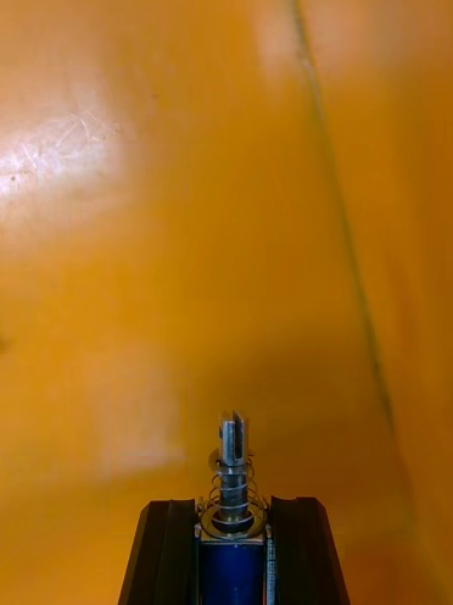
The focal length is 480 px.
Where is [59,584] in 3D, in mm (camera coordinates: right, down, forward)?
(-57, 96, 164)

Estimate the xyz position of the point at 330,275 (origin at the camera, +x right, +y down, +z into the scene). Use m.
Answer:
(0.029, -0.008, 0.133)

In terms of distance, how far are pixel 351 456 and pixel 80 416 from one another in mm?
85

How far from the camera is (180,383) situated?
14.2 centimetres

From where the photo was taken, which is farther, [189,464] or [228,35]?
[189,464]

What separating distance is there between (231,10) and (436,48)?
0.052 m

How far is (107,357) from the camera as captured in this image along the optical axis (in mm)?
139

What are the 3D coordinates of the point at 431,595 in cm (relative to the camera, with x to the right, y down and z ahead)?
(6.1, 8.7, 14.3)

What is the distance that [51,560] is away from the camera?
6.34 inches

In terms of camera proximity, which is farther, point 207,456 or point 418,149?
point 207,456

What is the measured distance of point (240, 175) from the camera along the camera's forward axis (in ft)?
0.408

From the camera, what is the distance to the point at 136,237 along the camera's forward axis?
129 mm

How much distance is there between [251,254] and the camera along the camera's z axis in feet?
0.430

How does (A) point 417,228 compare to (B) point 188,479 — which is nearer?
(A) point 417,228

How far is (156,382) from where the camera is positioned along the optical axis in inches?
5.59

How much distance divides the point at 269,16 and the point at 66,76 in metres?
0.052

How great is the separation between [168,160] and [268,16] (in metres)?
0.042

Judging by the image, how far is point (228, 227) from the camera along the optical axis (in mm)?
129

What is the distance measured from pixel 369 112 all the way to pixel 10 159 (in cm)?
9.2

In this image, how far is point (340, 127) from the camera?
12.1 cm
